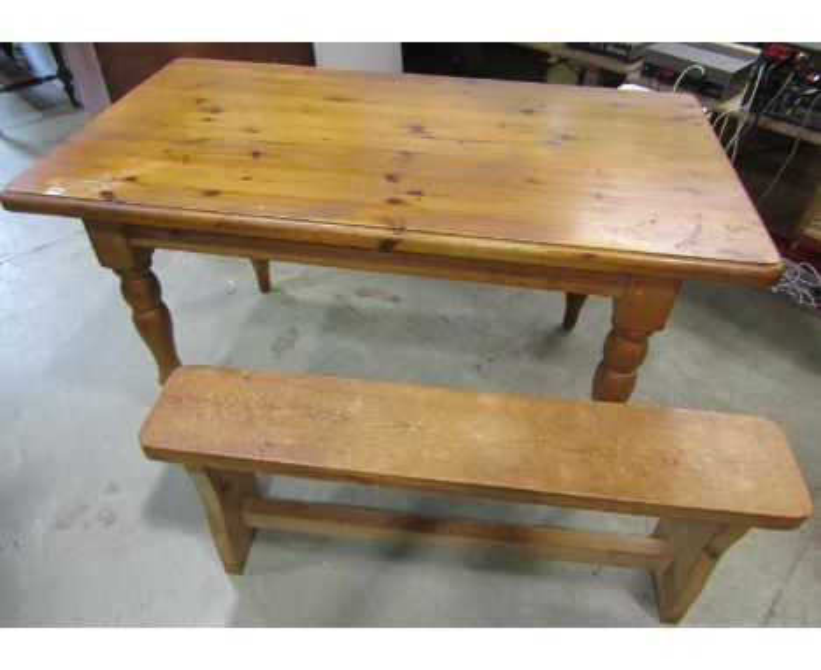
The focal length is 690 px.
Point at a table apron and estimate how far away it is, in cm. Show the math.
Position in the image: (383, 262)
Opposite edges: (123, 230), (625, 286)
Size in pixels = sqrt((625 - 123)^2 + (286 - 230)^2) = 505 px
Real size ≈ 94.7 cm
Depth = focal length * real size / size in pixels = 690 * 94.7 / 505 = 129.4 cm
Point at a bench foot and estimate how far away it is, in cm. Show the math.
Position in the image: (688, 562)
Opposite edges: (660, 620), (709, 523)
Size in pixels = sqrt((709 - 660)^2 + (620 - 523)^2) = 109 px
Real size ≈ 21.1 cm
Depth = focal length * real size / size in pixels = 690 * 21.1 / 109 = 133.6 cm
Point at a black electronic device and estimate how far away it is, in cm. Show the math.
Position in the image: (700, 67)
Opposite edges: (644, 60), (751, 71)
Size in pixels = sqrt((751 - 644)^2 + (71 - 60)^2) = 108 px
Real size ≈ 31.8 cm
Depth = focal length * real size / size in pixels = 690 * 31.8 / 108 = 203.2 cm
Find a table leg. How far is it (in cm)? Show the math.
Position in the image: (137, 292)
Opposite edges: (104, 223), (176, 367)
Size in pixels = sqrt((176 - 104)^2 + (367 - 223)^2) = 161 px
Real size ≈ 34.8 cm
Depth = focal length * real size / size in pixels = 690 * 34.8 / 161 = 149.1 cm
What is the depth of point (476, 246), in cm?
119.0
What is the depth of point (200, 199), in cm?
126.7
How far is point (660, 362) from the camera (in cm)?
198.8
